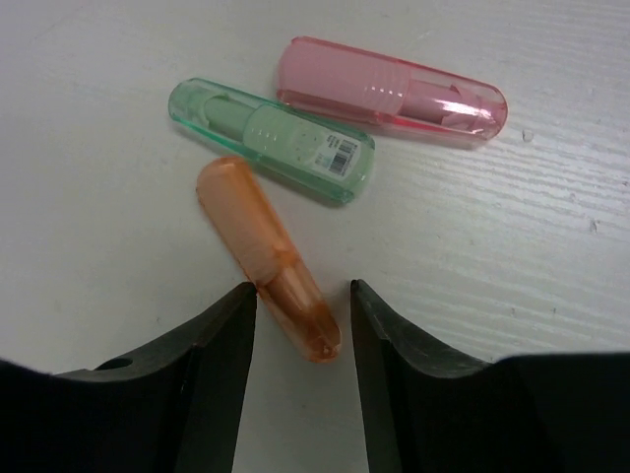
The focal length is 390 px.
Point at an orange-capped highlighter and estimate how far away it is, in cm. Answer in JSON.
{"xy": [246, 221], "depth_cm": 14.5}
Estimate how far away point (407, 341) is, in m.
0.086
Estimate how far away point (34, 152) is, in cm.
17.2
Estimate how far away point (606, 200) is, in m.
0.140
